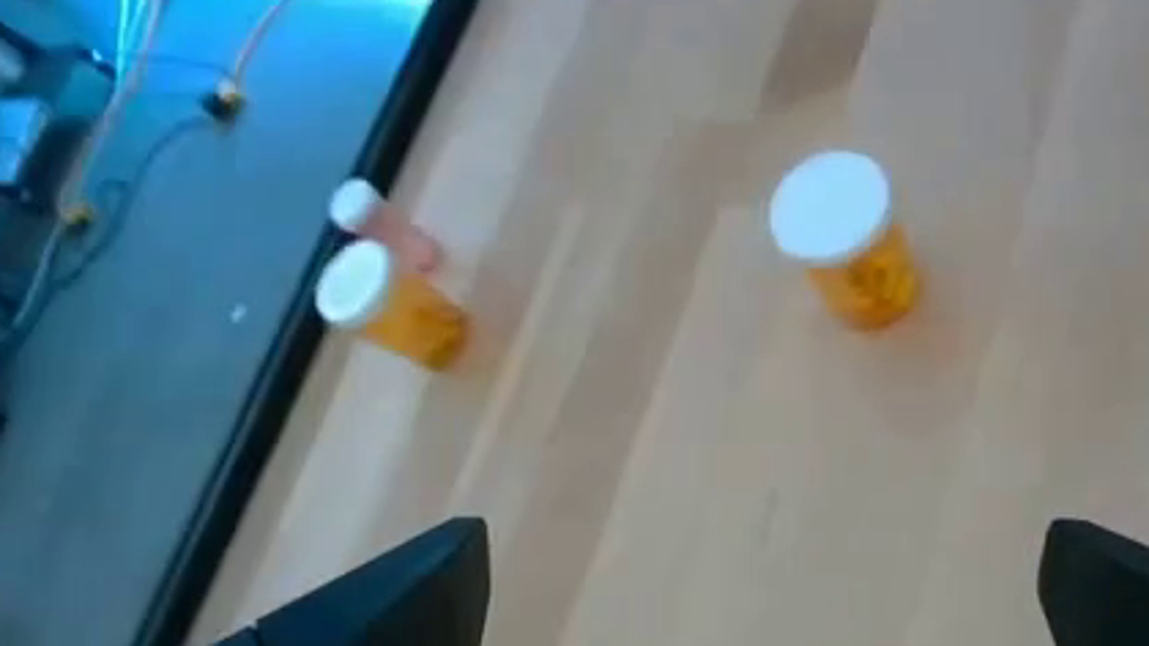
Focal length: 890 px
How wide does the white cap at (833, 192) measure in cm? Number only. 4
Estimate the true distance between the small pinkish bottle at (359, 209) and the white cap at (833, 192). Answer in cm. Number only. 26
